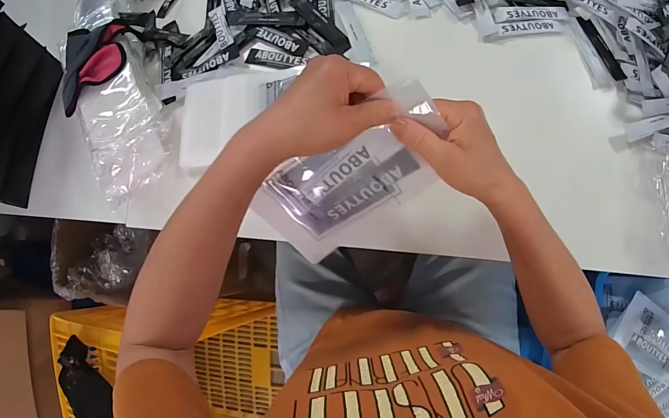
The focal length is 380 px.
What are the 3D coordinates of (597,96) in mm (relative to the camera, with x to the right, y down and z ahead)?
(351, -169, 419)

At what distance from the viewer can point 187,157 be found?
1.639ft

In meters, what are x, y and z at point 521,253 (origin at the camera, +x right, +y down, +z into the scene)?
(0.168, 0.038, 0.314)

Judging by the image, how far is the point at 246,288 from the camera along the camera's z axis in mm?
1181

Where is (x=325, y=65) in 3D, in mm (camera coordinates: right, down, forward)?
(-9, -106, 268)

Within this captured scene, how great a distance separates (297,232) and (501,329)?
0.357 m

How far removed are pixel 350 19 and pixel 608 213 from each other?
437 millimetres

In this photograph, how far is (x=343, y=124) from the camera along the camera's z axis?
0.272m

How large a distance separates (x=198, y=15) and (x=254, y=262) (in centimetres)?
79.4

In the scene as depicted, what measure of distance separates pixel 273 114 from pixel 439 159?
0.132 metres

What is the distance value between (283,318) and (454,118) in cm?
47.2

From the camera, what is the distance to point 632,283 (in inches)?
20.19

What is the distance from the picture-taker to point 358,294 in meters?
0.629

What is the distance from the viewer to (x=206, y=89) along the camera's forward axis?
1.641 ft

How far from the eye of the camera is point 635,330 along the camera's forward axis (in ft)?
1.509

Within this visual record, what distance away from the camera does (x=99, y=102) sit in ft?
1.571

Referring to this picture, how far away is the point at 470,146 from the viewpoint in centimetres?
29.0

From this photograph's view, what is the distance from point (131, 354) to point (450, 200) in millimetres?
358
